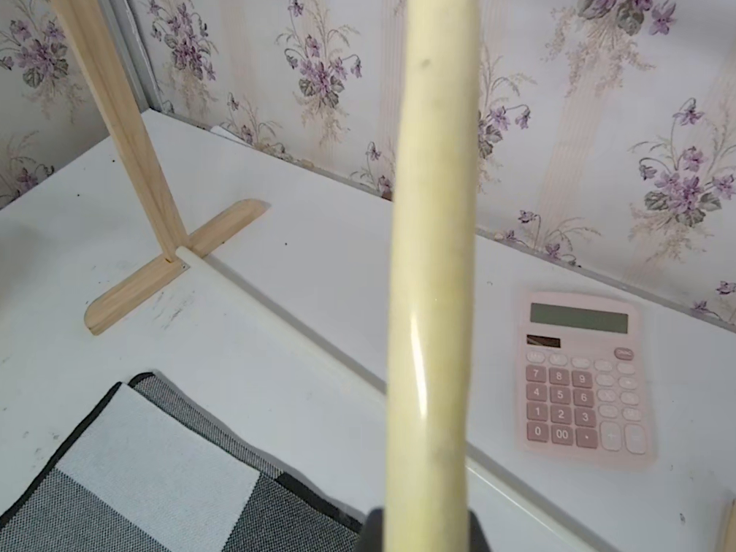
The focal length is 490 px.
**Question:** the depth at the pink calculator near (588, 381)?
**Answer:** 45.1 centimetres

**Question:** the depth at the surface at (515, 263)?
**Answer:** 57.4 centimetres

**Question:** the depth at the surface at (556, 405)?
**Answer:** 44.2 centimetres

**Question:** the depth at the surface at (69, 345)?
**Answer:** 52.9 centimetres

**Question:** the depth at the surface at (450, 314)?
**Answer:** 6.3 centimetres

